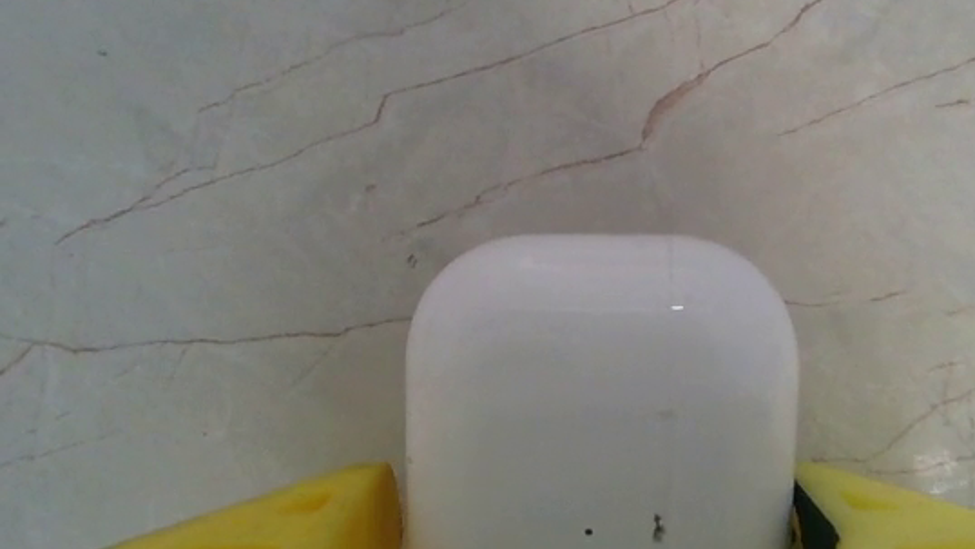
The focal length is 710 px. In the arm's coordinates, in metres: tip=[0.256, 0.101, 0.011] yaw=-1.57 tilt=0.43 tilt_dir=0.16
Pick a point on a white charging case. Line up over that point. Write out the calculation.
White charging case: pixel (598, 414)
Where the gripper would land: (582, 501)
Gap right in the image ≈ 0.003 m
Gap up in the image ≈ 0.016 m
Image right, in the arm's axes = (cos(yaw), sin(yaw)) = (cos(-1.57), sin(-1.57)) = (0.001, -1.000)
Image up, in the arm's axes = (-sin(yaw), cos(yaw)) = (1.000, 0.001)
Move = gap right · image right + gap up · image up = 0.003 · (0.001, -1.000) + 0.016 · (1.000, 0.001) = (0.016, -0.003) m
Goal = tip + move = (0.256, 0.101) + (0.016, -0.003) = (0.272, 0.098) m
Length of the move = √(0.016² + (-0.003)²) = 0.016 m
Lined up before moving (within 0.02 m)? 0.016 < 0.02, so yes
